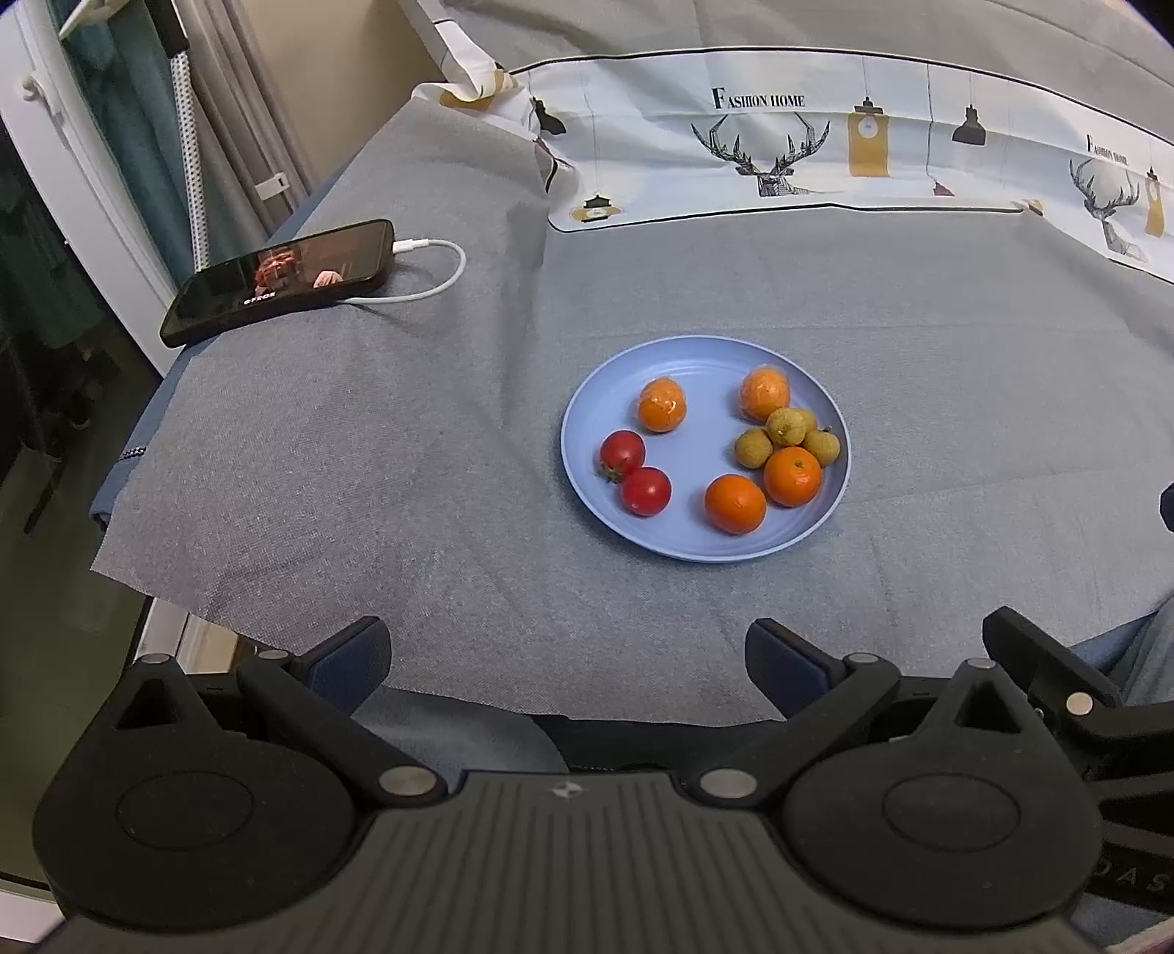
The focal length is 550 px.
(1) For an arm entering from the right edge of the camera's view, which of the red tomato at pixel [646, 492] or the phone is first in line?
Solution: The red tomato
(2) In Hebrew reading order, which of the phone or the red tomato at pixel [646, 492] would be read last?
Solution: The phone
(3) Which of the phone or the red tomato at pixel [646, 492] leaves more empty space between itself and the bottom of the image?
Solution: The phone
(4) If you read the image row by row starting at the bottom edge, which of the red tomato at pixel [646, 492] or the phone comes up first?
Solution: The red tomato
